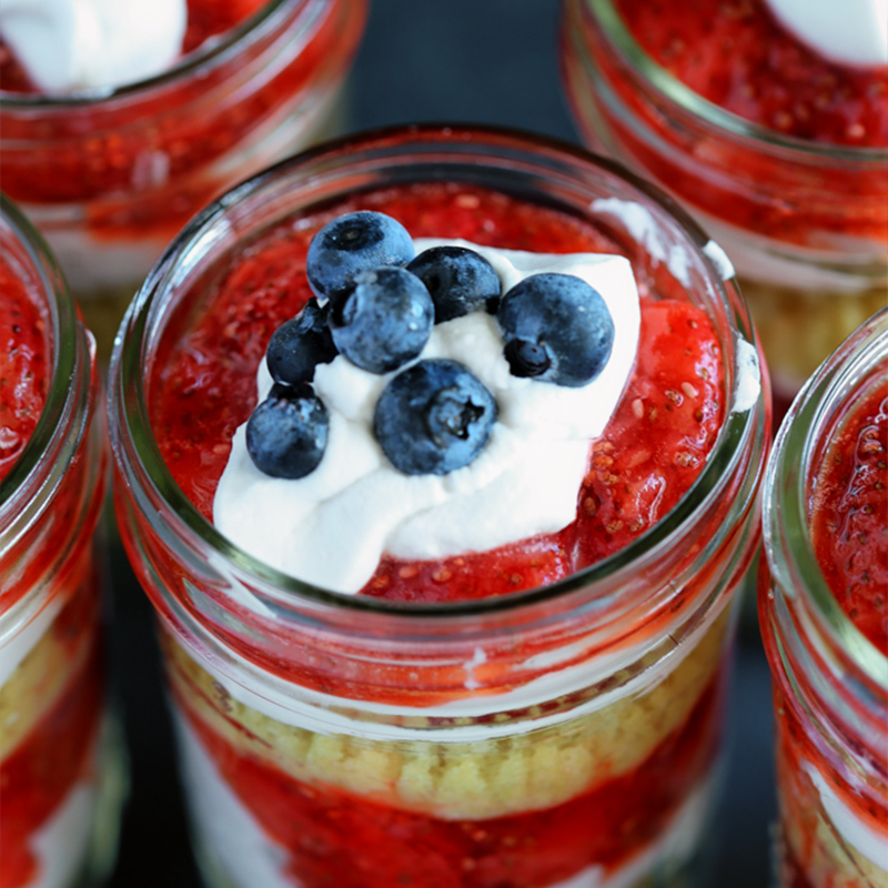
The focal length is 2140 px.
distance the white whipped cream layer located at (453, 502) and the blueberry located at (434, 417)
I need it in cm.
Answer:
Approximately 1.1 cm.
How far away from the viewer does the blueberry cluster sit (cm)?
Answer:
Approximately 24.2 cm.
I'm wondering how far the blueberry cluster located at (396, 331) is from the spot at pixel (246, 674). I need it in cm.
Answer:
Approximately 4.8 cm.
